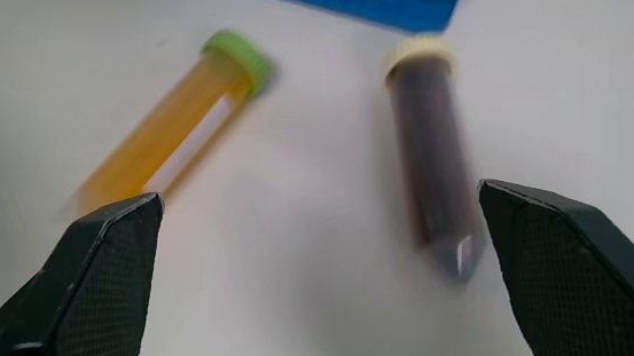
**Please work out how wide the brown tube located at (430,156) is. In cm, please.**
~2.7 centimeters.

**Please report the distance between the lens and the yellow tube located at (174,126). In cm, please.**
~20.5 centimeters.

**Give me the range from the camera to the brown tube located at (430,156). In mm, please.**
~189 millimeters.

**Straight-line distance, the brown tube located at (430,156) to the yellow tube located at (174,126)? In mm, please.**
~113 millimeters.

